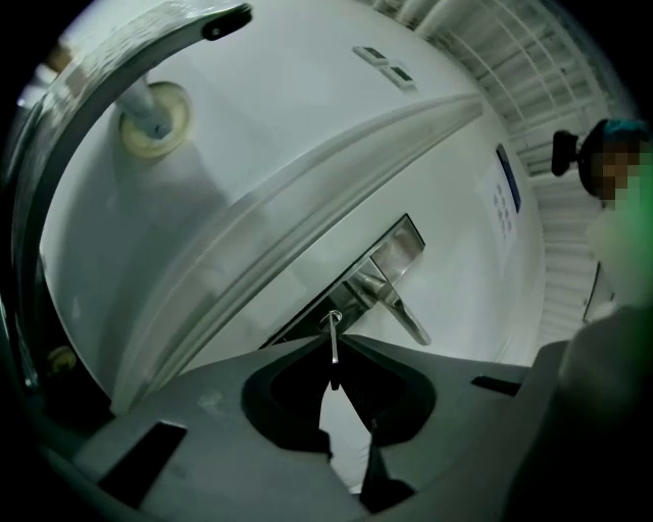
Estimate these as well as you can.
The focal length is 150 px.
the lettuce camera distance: No lettuce visible
